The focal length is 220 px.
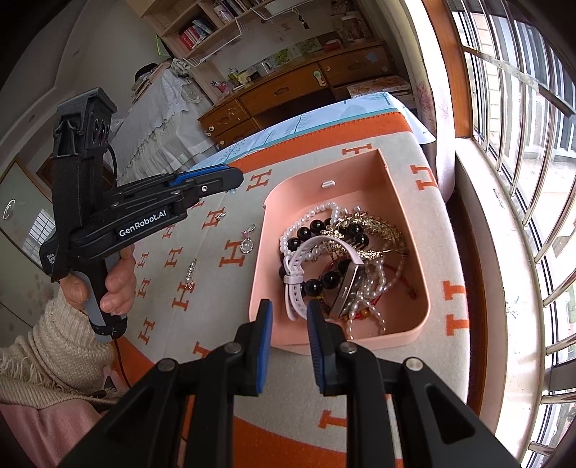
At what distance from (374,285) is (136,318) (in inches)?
16.80

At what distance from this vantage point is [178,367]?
0.067 m

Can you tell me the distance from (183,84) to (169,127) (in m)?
0.343

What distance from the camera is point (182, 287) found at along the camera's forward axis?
31.1 centimetres

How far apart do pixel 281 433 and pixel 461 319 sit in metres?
0.169

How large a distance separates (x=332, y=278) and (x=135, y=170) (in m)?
2.178

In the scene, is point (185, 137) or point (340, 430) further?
point (185, 137)

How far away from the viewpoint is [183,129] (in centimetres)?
121.9

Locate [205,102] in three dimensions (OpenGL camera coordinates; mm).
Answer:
(-616, 1066, -1275)

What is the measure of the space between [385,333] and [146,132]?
195.0 cm

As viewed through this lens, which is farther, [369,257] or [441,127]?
[441,127]

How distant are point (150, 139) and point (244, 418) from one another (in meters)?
1.876

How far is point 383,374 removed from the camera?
0.065 meters

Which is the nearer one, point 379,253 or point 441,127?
point 379,253

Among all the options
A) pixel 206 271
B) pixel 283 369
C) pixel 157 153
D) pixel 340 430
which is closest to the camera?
pixel 340 430

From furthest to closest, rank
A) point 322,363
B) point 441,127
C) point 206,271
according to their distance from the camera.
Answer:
point 441,127, point 206,271, point 322,363

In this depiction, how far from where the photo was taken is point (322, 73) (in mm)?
809

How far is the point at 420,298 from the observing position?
0.461ft

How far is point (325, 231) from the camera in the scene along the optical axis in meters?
0.187

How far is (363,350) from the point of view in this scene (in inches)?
2.91

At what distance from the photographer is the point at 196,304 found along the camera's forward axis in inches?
10.77

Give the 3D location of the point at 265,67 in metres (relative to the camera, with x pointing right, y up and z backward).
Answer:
(-0.131, 1.013, -0.924)

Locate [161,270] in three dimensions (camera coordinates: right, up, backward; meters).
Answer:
(-0.253, -0.045, -0.382)
